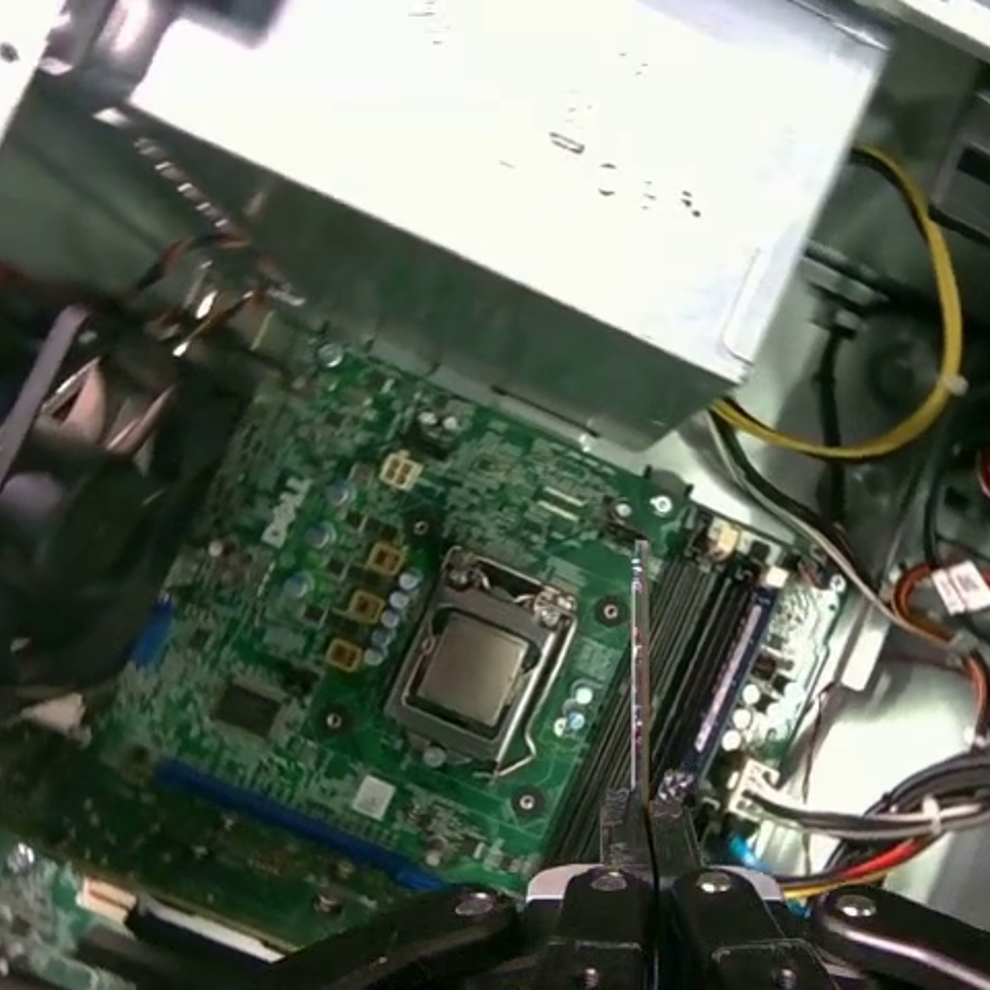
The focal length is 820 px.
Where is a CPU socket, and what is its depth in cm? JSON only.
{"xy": [496, 634], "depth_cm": 29.2}
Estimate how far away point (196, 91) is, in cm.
15.5
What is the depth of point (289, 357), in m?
0.293
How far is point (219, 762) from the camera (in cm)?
28.8
